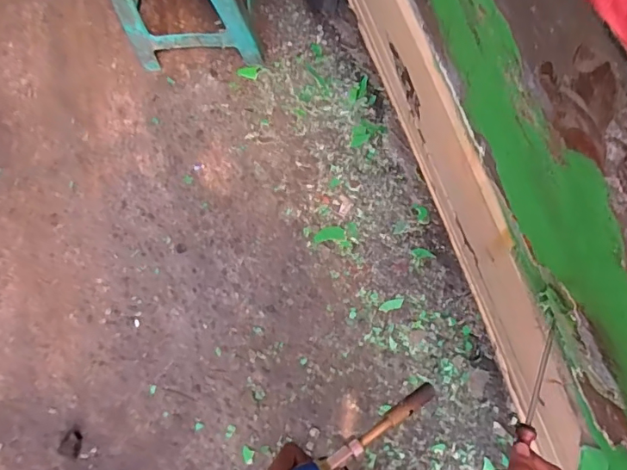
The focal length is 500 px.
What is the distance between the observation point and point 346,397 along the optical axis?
45.02 inches

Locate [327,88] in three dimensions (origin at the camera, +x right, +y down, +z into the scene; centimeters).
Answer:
(4.4, -39.4, 132.7)

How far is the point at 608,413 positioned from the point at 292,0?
131.2cm

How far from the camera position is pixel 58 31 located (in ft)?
4.686

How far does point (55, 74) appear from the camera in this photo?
4.711 ft

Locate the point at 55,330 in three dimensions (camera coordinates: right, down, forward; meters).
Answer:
(-0.599, 0.223, 1.268)

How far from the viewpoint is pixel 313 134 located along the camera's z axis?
129.7cm

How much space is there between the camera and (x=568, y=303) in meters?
0.486

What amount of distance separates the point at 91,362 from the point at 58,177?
48.7cm

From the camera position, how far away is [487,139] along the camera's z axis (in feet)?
1.766

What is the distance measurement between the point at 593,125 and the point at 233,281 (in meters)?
0.987

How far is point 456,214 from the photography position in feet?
2.497

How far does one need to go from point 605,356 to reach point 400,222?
79.1 cm

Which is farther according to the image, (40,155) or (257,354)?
(40,155)

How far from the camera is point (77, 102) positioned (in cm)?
138.0

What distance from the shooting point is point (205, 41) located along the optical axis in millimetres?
1300

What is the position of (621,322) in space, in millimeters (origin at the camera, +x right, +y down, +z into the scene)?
(259, 73, 398)

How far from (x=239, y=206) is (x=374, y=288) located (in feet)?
1.286

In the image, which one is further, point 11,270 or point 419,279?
point 11,270

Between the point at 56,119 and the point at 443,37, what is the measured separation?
1.161 m
